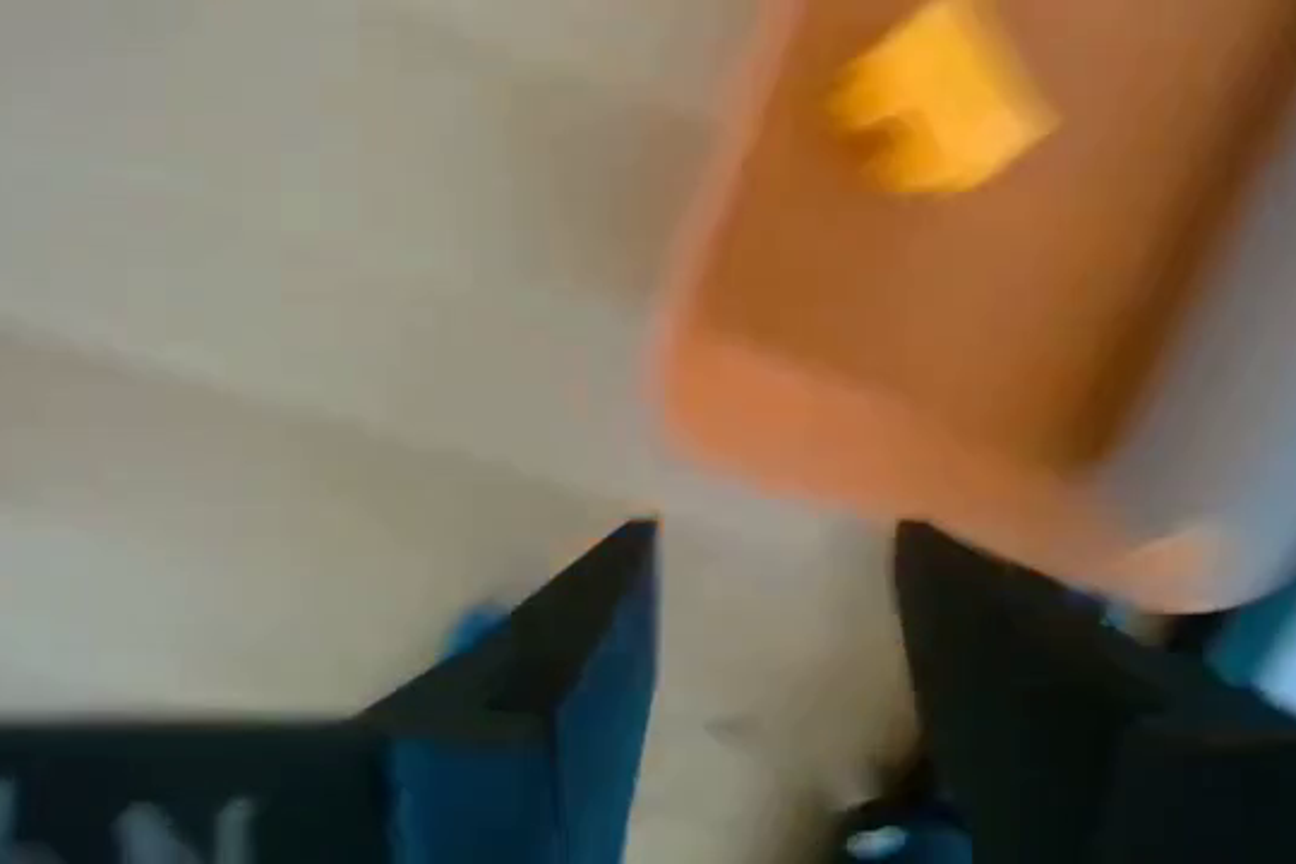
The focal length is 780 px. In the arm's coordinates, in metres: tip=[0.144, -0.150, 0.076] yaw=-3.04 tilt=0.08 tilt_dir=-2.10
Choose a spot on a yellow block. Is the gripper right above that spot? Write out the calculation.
Yellow block: at (939, 92)
Spot straight below the gripper: (722, 397)
Gap right in the image ≈ 0.040 m
Gap up in the image ≈ 0.068 m
Image right, in the arm's axes = (cos(yaw), sin(yaw)) = (cos(-3.04), sin(-3.04)) = (-0.995, -0.101)
Image up, in the arm's axes = (-sin(yaw), cos(yaw)) = (0.101, -0.995)
Move = gap right · image right + gap up · image up = 0.040 · (-0.995, -0.101) + 0.068 · (0.101, -0.995) = (-0.033, -0.072) m
Goal = tip + move = (0.144, -0.150) + (-0.033, -0.072) = (0.111, -0.222) m
Length of the move = √((-0.033)² + (-0.072)²) = 0.079 m
Lined up (within 0.02 m)? 0.079 ≥ 0.02, so no
